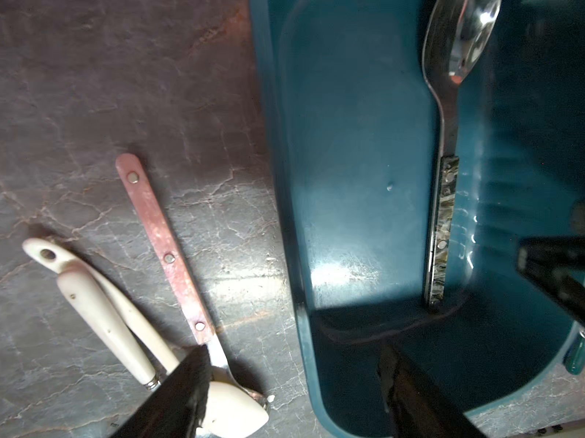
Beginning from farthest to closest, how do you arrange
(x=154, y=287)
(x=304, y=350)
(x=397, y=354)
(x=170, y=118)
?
(x=154, y=287) → (x=170, y=118) → (x=304, y=350) → (x=397, y=354)

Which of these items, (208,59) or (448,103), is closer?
(208,59)

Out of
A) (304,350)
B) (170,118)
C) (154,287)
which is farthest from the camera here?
(154,287)

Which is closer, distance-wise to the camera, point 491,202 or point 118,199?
point 118,199

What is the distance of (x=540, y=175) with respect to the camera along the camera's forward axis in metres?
0.142

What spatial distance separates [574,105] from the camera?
123 millimetres

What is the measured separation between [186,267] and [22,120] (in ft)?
0.344

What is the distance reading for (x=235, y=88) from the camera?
5.37 inches

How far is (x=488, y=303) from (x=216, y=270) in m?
0.198

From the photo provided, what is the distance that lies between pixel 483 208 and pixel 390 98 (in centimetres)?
10.2

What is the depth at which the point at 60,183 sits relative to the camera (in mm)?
134

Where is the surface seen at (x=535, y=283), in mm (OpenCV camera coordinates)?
(98, 24, 98)

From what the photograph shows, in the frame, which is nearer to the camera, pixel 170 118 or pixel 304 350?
pixel 304 350

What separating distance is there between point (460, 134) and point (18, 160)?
0.839 feet

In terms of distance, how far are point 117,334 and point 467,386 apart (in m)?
0.220

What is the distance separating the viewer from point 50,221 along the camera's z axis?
0.138 meters

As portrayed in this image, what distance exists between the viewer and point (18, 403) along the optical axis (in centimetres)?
16.2

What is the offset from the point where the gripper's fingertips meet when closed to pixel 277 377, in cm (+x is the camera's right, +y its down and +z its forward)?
(-1.3, 6.7, 10.0)

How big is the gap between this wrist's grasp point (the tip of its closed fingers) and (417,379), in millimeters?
43

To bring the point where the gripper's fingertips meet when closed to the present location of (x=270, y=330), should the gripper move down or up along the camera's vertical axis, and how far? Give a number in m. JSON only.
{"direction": "down", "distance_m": 0.027}

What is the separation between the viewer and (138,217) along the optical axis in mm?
145

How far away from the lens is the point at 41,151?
128mm

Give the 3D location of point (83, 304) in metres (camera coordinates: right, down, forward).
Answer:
(-0.115, 0.044, 0.138)

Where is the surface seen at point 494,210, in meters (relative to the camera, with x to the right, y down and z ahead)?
(0.139, -0.006, 0.168)

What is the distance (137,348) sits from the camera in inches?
6.09

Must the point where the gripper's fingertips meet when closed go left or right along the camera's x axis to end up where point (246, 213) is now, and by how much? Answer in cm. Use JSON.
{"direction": "left", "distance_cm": 3.1}

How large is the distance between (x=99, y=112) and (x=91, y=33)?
3.4cm
